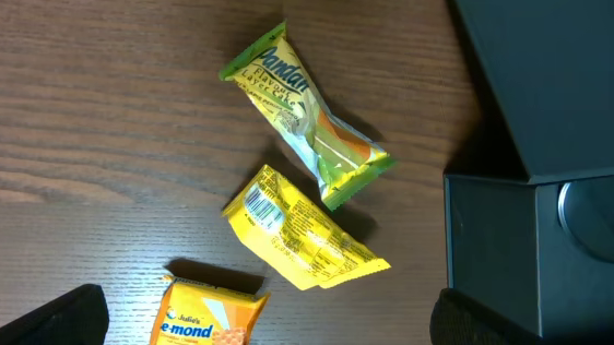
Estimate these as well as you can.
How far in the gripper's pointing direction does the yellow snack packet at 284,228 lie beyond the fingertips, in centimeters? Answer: The yellow snack packet at 284,228 is 12 centimeters ahead.
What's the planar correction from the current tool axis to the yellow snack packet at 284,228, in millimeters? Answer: Shift 12 millimeters to the right and 57 millimeters down.
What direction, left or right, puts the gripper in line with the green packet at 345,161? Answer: The answer is right.
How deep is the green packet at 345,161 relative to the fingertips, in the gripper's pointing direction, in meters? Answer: 0.14 meters in the pointing direction.
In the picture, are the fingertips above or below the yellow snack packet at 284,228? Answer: The fingertips appear below the yellow snack packet at 284,228 in the picture.
